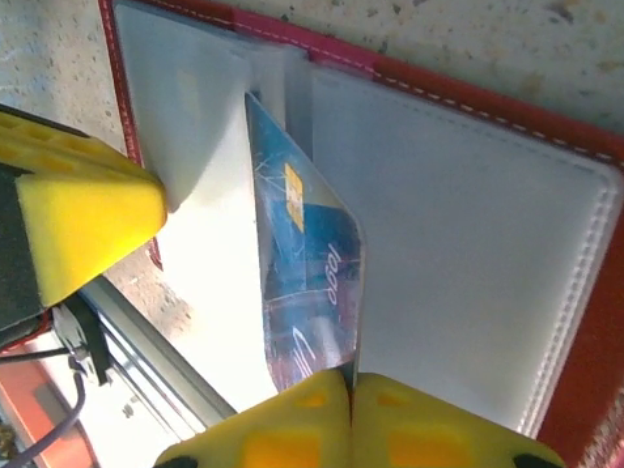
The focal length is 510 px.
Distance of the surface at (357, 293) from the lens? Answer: 0.090 m
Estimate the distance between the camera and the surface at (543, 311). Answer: 0.079 m
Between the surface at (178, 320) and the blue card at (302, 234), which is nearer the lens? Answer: The blue card at (302, 234)
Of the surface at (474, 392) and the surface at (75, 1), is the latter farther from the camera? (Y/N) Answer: Y
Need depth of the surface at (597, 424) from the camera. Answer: 0.080 m
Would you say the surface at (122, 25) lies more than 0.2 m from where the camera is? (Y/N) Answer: N
